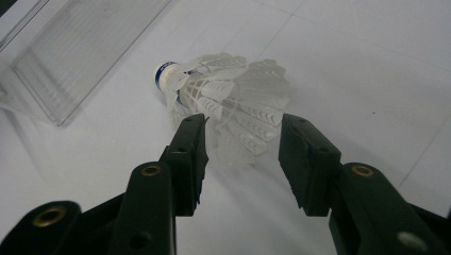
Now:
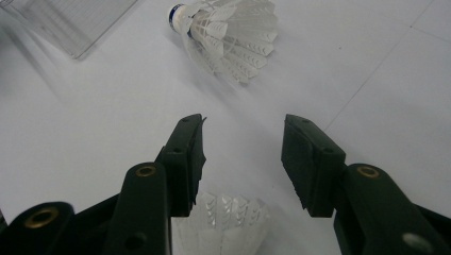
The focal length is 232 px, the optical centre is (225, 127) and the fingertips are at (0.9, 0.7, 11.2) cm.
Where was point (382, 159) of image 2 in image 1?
out of view
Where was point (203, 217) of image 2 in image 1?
out of view
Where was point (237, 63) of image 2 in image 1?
[240, 134]
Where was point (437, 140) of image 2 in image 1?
out of view
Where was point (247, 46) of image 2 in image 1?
[251, 112]
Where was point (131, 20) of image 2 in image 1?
[117, 77]
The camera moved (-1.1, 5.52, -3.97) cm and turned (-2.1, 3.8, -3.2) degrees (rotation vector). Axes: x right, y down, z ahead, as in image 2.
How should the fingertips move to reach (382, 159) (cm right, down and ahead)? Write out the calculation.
Same point in image 1: out of view, so can't triangulate
Depth ~ 15.2 cm
Right of the camera ~ 10.4 cm
Down from the camera ~ 2.2 cm
From the fingertips = (right, down, depth) - fingertips = (10.4, 2.2, 15.2) - (0.9, 0.7, 11.2) = (9.5, 1.5, 4.0) cm
Between the fingers? no
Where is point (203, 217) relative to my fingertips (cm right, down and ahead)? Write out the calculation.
Same point in image 1: out of view, so can't triangulate
Depth ~ 16.7 cm
Right of the camera = (x - centre x) * depth / focal length = (203 - 225) * 16.7 / 232 = -1.6 cm
Down from the camera = (y - centre y) * depth / focal length = (217 - 127) * 16.7 / 232 = 6.5 cm
From the fingertips = (right, down, depth) - fingertips = (-1.6, 6.5, 16.7) - (0.9, 0.7, 11.2) = (-2.5, 5.8, 5.5) cm
Between the fingers? no
